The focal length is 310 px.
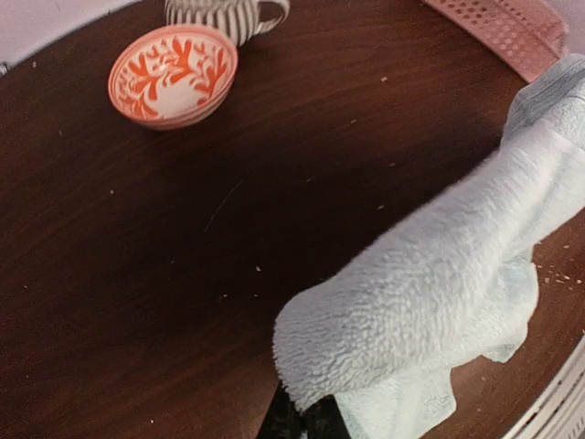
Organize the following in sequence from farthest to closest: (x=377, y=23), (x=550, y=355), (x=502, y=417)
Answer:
(x=377, y=23) > (x=550, y=355) > (x=502, y=417)

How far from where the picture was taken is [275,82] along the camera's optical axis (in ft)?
0.963

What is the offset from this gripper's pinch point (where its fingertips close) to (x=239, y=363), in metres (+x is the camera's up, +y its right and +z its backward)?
(-0.052, -0.048, -0.130)

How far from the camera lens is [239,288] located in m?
0.238

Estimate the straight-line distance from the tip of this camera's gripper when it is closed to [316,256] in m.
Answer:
0.163

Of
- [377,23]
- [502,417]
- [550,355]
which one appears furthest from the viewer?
[377,23]

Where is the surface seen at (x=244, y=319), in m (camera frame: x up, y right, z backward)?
(-0.071, -0.044, -0.232)

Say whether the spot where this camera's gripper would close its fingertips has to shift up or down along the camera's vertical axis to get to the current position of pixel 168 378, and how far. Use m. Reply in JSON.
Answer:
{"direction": "down", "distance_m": 0.066}

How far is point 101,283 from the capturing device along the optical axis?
22.2 cm

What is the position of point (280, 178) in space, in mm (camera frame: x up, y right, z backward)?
(44, -18, -266)

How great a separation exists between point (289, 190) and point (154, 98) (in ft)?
0.520

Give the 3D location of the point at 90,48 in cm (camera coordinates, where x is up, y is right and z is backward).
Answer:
(23.0, -26.8, -28.2)

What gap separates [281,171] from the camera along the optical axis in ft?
0.881

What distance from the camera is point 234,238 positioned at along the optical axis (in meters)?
0.248

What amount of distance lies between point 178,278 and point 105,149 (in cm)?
15.0

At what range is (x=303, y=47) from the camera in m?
0.313

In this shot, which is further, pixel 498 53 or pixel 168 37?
pixel 498 53

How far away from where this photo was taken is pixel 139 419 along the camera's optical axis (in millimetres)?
197

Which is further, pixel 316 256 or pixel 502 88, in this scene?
pixel 502 88

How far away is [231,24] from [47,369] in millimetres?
365

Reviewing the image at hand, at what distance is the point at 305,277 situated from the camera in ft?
0.812

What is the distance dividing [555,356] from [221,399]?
37.1 cm

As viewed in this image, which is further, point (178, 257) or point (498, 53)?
point (498, 53)

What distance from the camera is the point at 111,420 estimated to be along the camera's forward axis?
192 millimetres

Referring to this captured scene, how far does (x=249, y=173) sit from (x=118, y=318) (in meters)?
0.169

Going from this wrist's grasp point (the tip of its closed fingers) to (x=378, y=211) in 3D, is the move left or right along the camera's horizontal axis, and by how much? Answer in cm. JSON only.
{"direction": "right", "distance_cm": 7.0}

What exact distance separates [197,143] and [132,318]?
16.5cm
